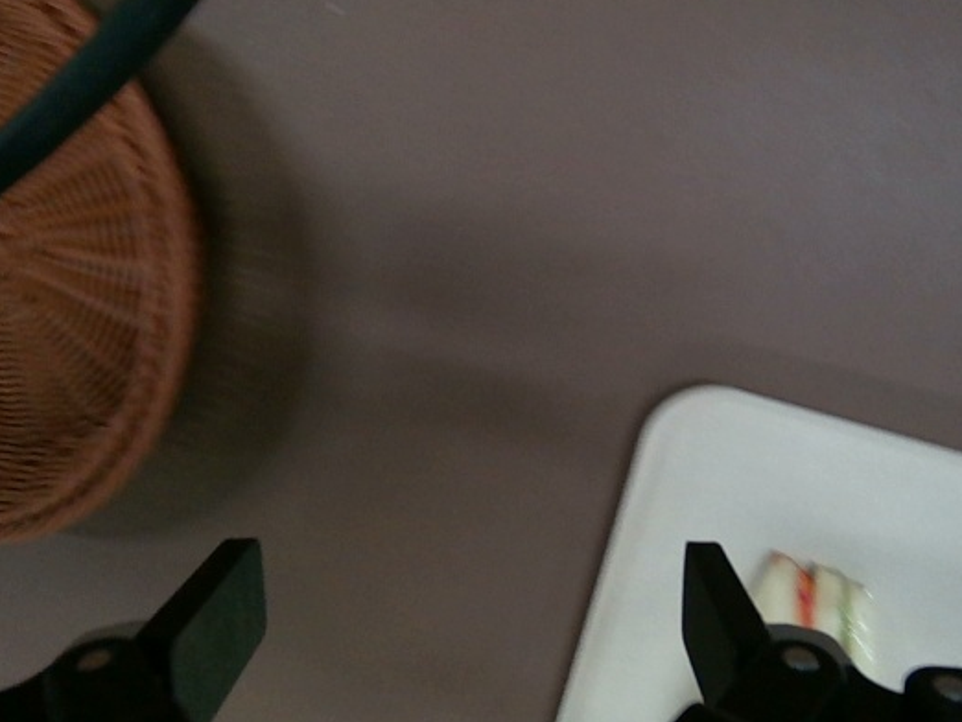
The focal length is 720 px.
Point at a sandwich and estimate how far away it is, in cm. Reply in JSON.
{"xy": [821, 597], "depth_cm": 32.8}
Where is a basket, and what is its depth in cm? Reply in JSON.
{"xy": [39, 291], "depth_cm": 36.3}
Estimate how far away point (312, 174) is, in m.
0.34
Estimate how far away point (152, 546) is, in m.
0.40
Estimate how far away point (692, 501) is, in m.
0.33
